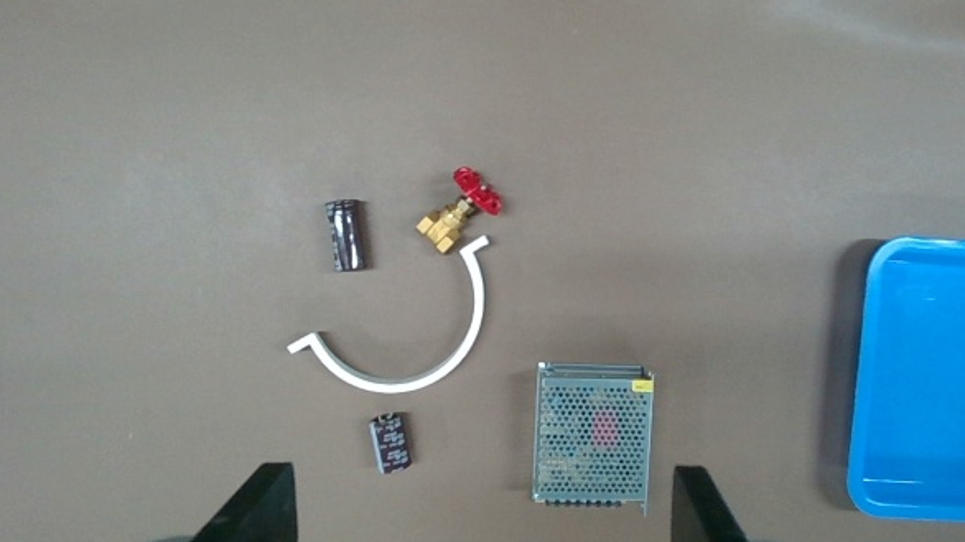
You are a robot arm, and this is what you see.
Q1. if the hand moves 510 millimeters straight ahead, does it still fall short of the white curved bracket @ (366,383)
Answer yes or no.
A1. no

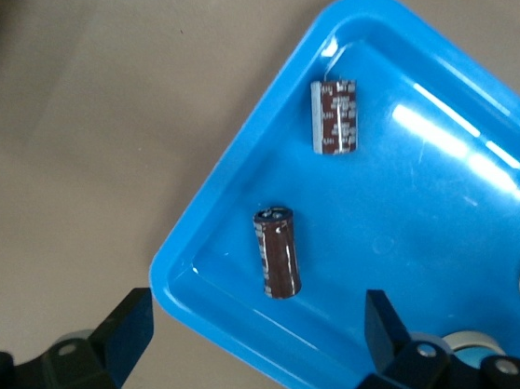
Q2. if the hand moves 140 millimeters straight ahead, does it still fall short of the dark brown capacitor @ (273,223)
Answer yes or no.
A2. no

